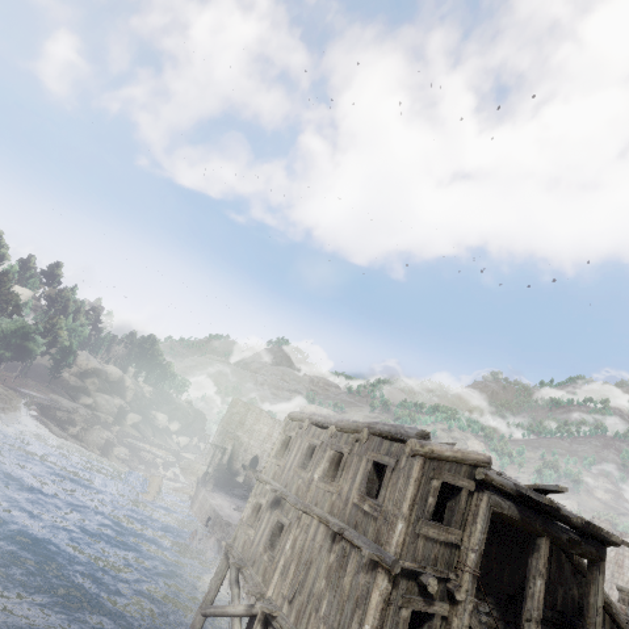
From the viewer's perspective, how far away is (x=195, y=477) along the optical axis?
57.9 meters

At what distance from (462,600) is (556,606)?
6.56 m

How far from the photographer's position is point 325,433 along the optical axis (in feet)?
49.9

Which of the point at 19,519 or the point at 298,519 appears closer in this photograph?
the point at 298,519

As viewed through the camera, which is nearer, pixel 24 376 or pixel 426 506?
pixel 426 506

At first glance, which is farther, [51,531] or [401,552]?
[51,531]

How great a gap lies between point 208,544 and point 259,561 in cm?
2116

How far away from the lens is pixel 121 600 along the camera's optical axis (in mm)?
19627

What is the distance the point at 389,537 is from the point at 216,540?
1100 inches

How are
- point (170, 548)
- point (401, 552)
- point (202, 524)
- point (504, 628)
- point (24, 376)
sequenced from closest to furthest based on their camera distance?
point (401, 552) → point (504, 628) → point (170, 548) → point (202, 524) → point (24, 376)

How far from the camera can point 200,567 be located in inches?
1085

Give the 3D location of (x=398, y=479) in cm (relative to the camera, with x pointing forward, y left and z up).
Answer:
(1064, -203, -409)

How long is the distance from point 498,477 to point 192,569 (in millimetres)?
23507

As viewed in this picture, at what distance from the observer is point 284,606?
12.1 metres

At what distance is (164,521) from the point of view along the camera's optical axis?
3499cm

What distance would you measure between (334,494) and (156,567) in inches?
734

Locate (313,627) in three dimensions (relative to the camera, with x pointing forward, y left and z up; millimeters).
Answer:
(10712, 80, -7774)

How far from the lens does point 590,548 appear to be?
12201 millimetres

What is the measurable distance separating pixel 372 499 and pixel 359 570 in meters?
1.60

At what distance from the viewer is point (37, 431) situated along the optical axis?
48103 millimetres

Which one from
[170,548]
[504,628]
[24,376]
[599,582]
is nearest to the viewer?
[599,582]

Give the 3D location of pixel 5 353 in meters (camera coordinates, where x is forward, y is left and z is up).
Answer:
(61.70, 47.26, -6.11)

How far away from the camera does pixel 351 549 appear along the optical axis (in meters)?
10.9
